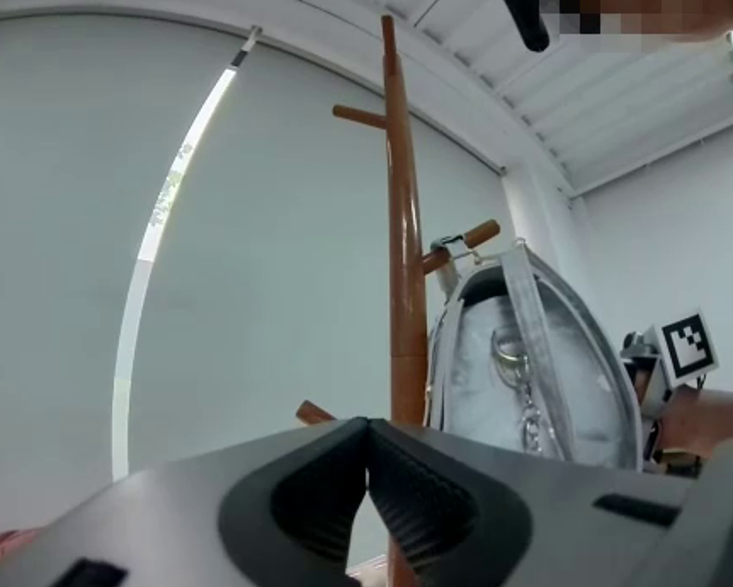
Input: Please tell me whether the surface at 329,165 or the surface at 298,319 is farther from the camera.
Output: surface at 329,165
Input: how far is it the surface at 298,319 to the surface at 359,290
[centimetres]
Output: 21.0
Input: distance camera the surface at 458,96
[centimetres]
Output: 117.1
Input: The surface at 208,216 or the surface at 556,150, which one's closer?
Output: surface at 208,216
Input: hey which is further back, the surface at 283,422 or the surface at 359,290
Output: surface at 359,290
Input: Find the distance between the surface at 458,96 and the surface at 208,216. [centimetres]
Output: 140.9
